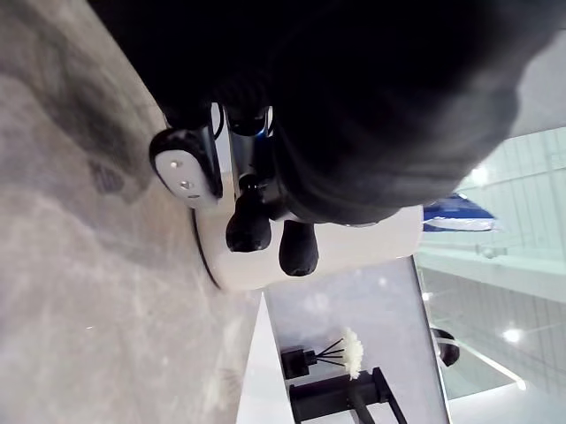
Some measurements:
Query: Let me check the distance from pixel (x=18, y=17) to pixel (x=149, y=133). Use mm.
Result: 60 mm
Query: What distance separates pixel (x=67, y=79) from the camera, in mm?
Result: 70 mm
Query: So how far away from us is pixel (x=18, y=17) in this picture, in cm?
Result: 5.5 cm
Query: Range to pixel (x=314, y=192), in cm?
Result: 6.3 cm
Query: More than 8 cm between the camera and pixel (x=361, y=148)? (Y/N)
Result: N
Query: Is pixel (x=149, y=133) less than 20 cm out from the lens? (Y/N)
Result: Y
